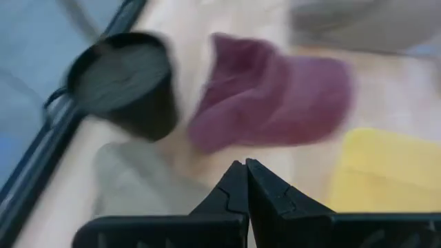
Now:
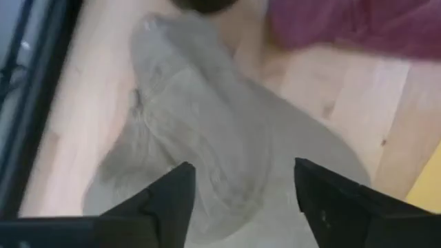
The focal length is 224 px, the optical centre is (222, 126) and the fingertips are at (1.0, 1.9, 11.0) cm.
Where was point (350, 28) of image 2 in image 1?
[243, 131]
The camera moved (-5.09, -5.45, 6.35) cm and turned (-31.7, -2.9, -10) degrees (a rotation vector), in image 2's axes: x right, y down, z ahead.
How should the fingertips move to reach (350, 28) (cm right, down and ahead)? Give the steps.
In image 1: (243, 131)
Lens distortion: small
Without the rotation = (243, 131) rotated by (31.7, 2.9, 10) degrees = (270, 0)
Shift in x = 270 − 350 = -80 px
Pixels from centre = 270 − 222 = 48 px
Depth = (focal length × move right − pixels from centre × move ahead) / shift = (224 × (-5.09) − 48 × 6.35) / (-80) = (-1140.16 − 304.8) / (-80) = -1444.96 / (-80) = 18.1 cm
Right of the camera ≈ 10.5 cm
Down from the camera ≈ -8.0 cm
Offset = (right, down, depth) − fingertips = (10.5, -8.0, 18.1) − (1.0, 1.9, 11.0) = (9.5, -9.9, 7.1) cm
Would closing now pinch that exact spot? no
